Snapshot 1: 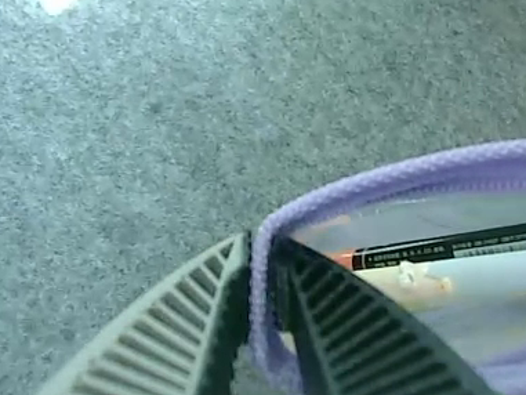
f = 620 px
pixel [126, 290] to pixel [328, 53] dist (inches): 7.2
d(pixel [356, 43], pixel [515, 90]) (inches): 4.6
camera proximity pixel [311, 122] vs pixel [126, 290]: pixel [126, 290]
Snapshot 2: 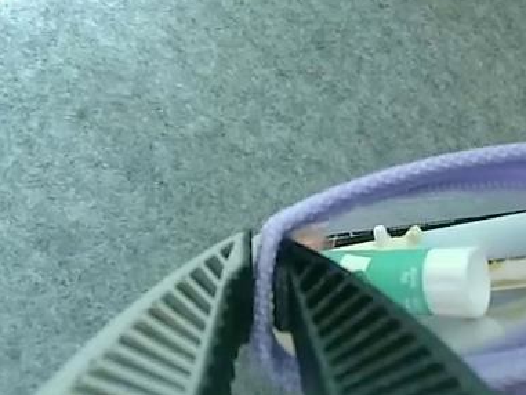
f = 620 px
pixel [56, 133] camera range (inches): 12.3
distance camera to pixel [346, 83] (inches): 15.0
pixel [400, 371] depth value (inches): 3.7
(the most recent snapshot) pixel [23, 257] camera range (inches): 11.4
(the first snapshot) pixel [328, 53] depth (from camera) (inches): 14.6
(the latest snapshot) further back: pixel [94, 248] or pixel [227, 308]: pixel [94, 248]
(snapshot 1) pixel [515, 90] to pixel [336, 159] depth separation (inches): 2.4
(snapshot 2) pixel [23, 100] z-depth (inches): 12.4
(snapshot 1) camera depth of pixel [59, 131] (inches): 12.1
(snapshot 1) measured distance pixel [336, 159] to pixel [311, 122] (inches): 1.0
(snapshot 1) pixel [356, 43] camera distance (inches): 15.0
